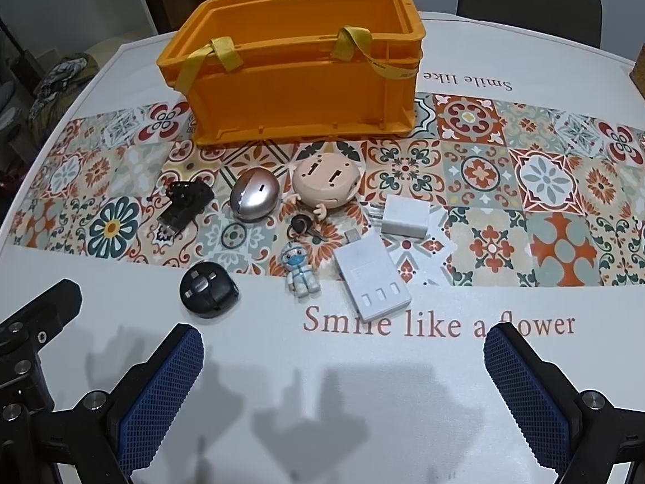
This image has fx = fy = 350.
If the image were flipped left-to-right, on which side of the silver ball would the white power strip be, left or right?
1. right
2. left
2
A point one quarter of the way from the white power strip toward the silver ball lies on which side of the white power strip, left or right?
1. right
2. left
2
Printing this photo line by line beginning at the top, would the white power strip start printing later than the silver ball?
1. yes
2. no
1
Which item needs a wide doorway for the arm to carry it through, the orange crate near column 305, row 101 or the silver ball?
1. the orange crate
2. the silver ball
1
